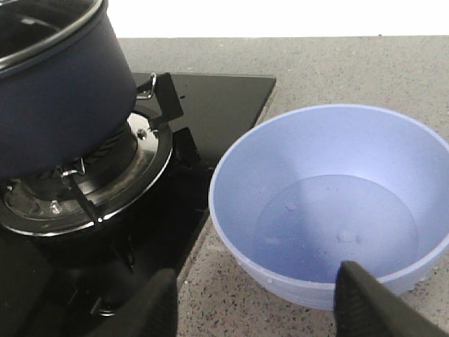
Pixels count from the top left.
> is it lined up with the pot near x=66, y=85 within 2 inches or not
no
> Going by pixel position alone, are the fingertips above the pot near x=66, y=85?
no
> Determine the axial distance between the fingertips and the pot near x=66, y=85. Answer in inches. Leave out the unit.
7.2
